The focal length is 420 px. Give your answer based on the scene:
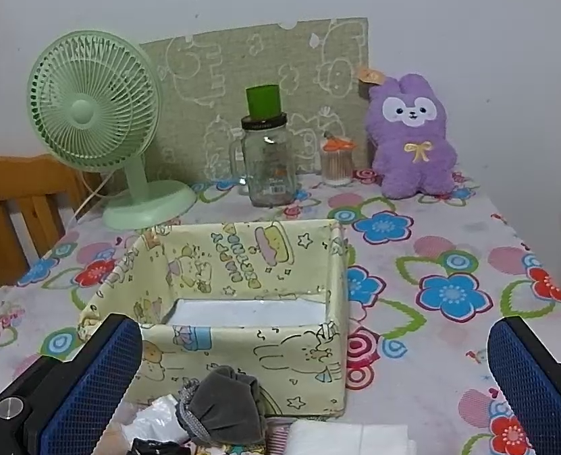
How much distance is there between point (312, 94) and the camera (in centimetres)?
71.5

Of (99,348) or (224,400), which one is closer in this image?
(99,348)

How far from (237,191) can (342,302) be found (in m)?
0.454

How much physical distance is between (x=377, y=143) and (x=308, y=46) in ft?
0.690

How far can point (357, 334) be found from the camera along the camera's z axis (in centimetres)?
37.9

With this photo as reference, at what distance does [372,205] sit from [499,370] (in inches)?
20.81

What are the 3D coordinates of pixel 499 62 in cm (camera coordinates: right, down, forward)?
(40.3, -30.5, 65.1)

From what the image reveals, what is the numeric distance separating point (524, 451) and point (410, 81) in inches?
23.64

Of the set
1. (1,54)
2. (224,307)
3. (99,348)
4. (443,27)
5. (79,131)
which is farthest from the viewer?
(1,54)

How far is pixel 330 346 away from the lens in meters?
0.257

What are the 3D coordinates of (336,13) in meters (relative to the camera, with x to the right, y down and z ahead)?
(0.092, -0.368, 0.643)

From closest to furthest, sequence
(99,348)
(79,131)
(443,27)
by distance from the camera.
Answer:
(99,348), (79,131), (443,27)

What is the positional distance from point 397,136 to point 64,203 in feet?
2.315

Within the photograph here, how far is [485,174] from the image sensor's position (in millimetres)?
754

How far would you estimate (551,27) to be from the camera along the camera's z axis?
1.981 ft

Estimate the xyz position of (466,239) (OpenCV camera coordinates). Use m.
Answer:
(0.237, 0.018, 0.494)

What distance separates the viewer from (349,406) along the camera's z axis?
30.5cm

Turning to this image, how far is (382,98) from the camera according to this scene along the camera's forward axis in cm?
64.9

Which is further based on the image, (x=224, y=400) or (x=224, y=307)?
(x=224, y=307)

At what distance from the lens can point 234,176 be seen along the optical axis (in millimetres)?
795

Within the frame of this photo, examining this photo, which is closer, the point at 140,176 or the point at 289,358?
the point at 289,358

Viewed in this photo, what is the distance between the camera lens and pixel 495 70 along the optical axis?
65.9cm
